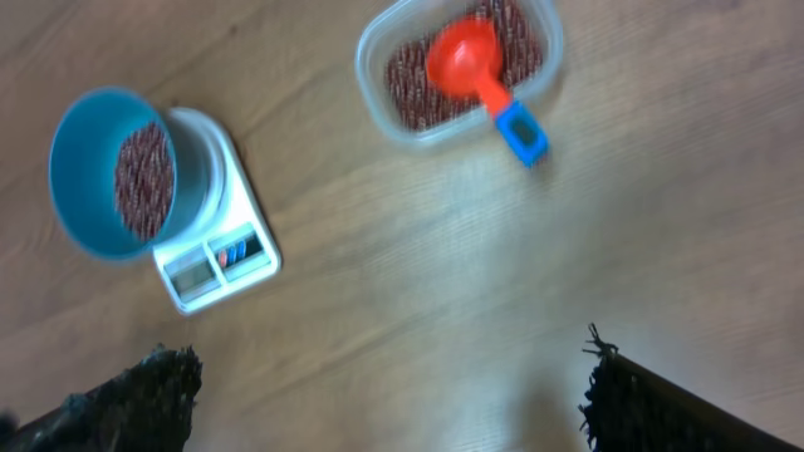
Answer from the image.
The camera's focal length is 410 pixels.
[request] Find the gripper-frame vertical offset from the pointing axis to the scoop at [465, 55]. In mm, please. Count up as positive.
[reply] 58
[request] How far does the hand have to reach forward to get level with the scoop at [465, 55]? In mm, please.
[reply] 289
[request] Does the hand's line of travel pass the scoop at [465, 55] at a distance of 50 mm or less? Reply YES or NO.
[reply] NO
